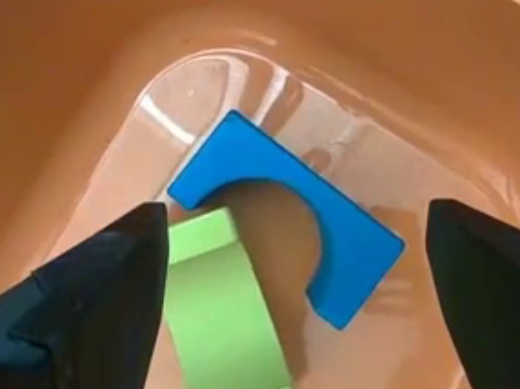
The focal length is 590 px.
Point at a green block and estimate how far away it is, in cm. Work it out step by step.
Pixel: (237, 380)
Edges: (175, 344), (267, 315)
Size in pixels = √((267 - 175)² + (344 - 315)²) = 96 px
Actual size ≈ 2.6 cm
Depth = focal length · actual size / size in pixels = 590 · 2.6 / 96 = 16.0 cm
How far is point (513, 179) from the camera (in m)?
0.179
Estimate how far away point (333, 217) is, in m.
0.157
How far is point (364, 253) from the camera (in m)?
0.156
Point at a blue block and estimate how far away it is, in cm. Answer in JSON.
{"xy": [242, 155], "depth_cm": 15.9}
